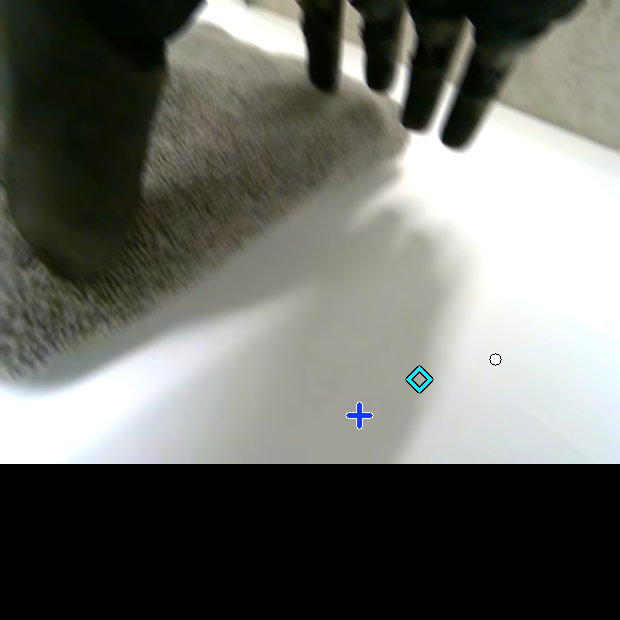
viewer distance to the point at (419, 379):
8.9 inches
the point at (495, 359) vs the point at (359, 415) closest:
the point at (359, 415)
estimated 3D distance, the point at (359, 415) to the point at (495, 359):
4.0 inches
